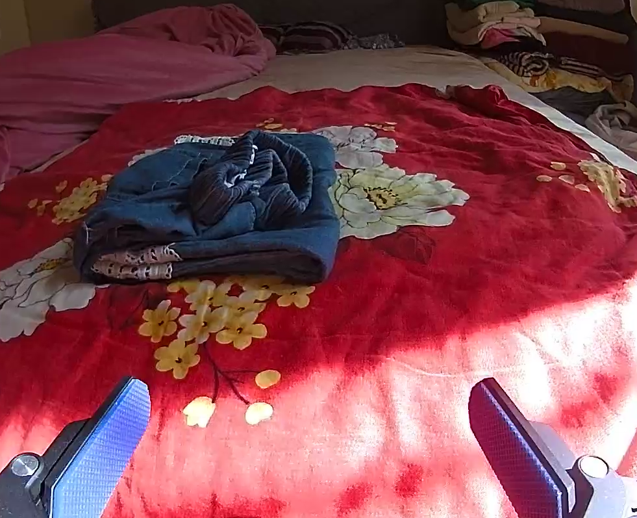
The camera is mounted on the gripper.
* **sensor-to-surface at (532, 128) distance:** 19.1 in
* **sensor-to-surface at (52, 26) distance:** 79.3 in
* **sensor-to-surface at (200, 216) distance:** 10.0 in
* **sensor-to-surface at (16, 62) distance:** 22.7 in
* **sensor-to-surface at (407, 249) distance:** 10.3 in
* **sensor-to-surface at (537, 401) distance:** 6.2 in
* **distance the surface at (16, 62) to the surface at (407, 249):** 33.7 in
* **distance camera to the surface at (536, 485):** 2.6 in
